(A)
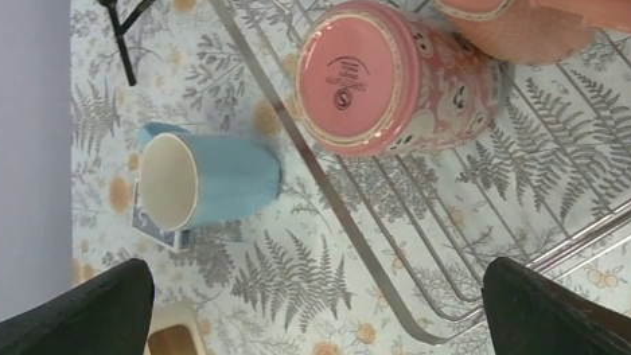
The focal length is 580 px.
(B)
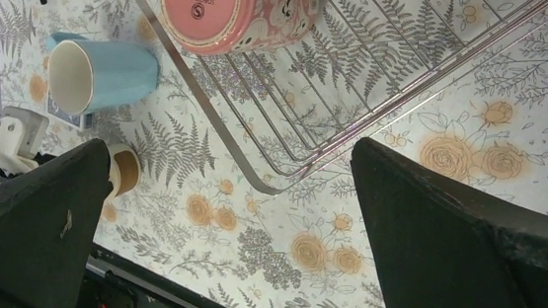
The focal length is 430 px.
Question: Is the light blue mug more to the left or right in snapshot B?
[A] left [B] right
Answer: [A]

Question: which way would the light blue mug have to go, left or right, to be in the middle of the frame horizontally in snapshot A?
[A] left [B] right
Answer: [B]

